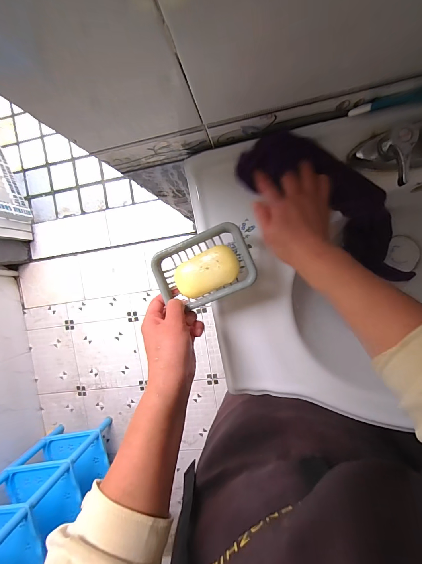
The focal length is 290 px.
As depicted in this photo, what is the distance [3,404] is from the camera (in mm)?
1171

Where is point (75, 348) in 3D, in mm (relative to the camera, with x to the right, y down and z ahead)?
(-593, 292, 1279)

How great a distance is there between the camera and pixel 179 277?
35.4 cm

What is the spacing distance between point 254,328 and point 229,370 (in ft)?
0.235

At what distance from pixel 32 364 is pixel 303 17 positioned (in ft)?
4.874

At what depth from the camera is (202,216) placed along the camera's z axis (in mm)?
408

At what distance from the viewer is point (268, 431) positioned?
0.488 meters

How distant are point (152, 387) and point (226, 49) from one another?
455 millimetres

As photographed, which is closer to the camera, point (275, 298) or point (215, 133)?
point (215, 133)

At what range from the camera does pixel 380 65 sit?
362mm

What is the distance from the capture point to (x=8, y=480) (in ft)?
3.303

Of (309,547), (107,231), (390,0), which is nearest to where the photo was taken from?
(309,547)

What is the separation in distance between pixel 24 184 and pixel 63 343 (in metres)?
0.698

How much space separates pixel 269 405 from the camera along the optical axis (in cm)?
55.4

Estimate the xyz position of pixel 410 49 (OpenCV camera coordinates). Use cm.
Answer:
(23.1, -27.0, 33.9)

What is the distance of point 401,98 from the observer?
1.113ft

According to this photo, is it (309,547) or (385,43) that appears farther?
(385,43)

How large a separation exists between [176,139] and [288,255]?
201 mm

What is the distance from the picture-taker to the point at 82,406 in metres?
1.304

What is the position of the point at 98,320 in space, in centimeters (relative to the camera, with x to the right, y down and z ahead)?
(-49.0, 16.9, 127.0)

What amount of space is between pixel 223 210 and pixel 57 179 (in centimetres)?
113.3

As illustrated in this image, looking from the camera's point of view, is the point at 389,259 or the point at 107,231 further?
the point at 107,231

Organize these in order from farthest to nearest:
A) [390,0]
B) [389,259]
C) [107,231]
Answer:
[107,231]
[389,259]
[390,0]
